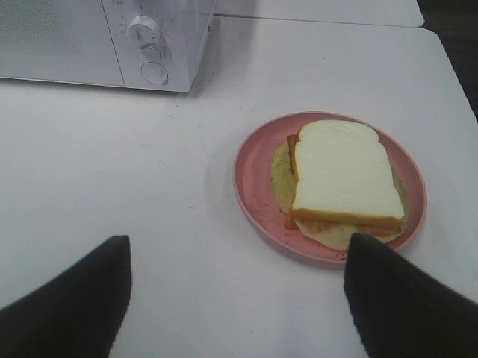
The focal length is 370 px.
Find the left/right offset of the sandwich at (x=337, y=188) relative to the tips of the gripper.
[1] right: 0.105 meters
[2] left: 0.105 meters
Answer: [1]
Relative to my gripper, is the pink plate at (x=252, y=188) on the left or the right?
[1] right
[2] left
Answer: [1]
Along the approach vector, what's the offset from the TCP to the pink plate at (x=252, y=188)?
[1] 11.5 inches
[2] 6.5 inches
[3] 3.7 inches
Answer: [1]
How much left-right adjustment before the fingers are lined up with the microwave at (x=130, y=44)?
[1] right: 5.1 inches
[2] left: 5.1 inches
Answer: [2]
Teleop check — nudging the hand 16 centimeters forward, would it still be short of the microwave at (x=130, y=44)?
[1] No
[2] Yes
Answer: [2]
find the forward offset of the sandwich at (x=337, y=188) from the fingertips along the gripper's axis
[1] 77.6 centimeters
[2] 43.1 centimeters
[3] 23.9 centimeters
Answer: [3]
